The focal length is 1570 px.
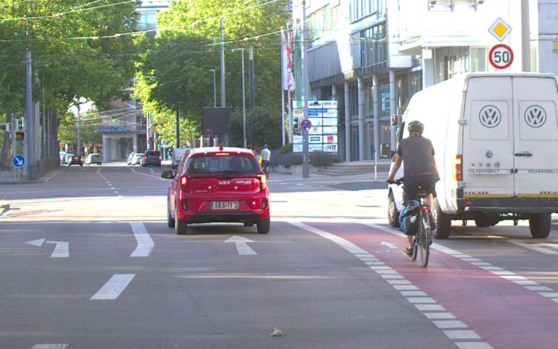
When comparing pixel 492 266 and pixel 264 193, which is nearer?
pixel 492 266

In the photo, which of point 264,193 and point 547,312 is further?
point 264,193

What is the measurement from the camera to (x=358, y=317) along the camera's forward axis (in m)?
13.5

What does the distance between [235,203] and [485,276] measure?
30.4ft

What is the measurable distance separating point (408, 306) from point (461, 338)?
2.29 metres

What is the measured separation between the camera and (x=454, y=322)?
1309cm

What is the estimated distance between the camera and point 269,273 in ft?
59.9

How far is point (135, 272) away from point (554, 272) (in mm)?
4944

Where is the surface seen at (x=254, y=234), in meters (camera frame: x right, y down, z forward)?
(-0.41, 0.99, 26.40)

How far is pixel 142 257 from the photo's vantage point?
2090cm

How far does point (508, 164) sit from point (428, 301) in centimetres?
933

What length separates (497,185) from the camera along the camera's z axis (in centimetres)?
2386

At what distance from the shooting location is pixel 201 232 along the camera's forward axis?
2679cm

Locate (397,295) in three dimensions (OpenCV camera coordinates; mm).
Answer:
(1178, 1191, 15585)

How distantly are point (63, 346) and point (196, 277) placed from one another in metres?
5.95

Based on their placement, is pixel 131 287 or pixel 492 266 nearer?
pixel 131 287

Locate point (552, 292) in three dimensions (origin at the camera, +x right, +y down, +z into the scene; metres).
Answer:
(2.78, 1.19, 15.94)

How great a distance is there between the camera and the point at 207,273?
18.3m

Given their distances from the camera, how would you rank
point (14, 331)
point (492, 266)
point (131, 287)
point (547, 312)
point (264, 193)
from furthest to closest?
point (264, 193) → point (492, 266) → point (131, 287) → point (547, 312) → point (14, 331)

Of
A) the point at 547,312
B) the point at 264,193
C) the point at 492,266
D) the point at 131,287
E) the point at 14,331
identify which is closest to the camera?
the point at 14,331

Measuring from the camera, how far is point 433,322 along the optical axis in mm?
13154

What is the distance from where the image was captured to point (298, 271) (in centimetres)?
1846

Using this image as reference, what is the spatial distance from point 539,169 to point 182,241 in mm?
5596
